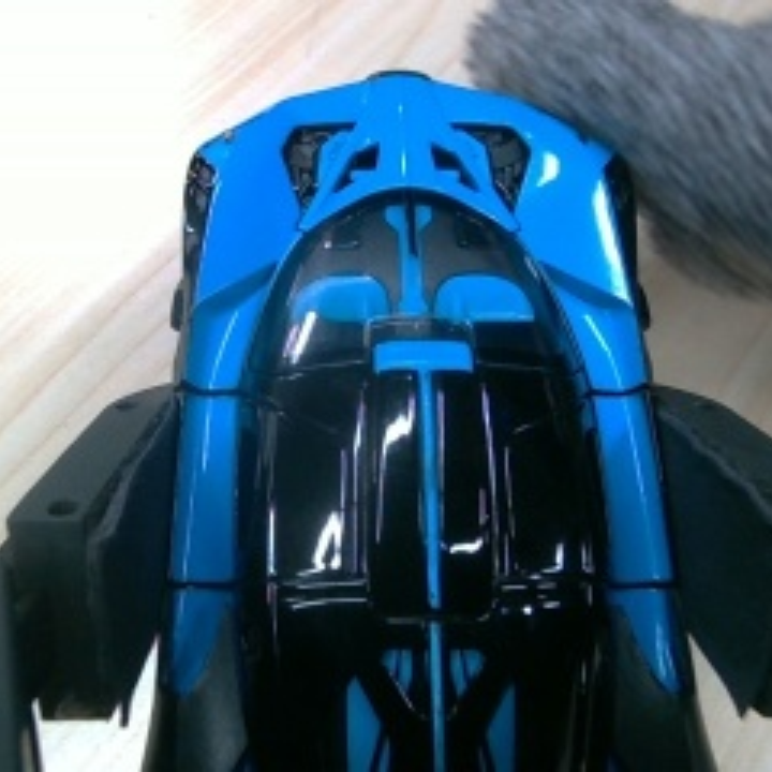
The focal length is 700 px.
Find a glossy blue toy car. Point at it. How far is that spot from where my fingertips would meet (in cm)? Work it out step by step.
Where the fingertips would meet: pixel (401, 432), depth ≈ 11.4 cm
Glossy blue toy car: pixel (419, 615), depth ≈ 7.0 cm
Forward = object depth - fingertip depth = 7.0 - 11.4 = -4.4 cm
Right of the fingertips ≈ -0.2 cm
Down from the fingertips ≈ 1.5 cm
Distance = sqrt(forward^2 + right^2 + down^2) = sqrt((-4.4)^2 + (-0.2)^2 + 1.5^2) = 4.7 cm
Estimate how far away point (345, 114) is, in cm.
9.9
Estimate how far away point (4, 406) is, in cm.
17.9
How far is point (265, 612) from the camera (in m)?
0.072
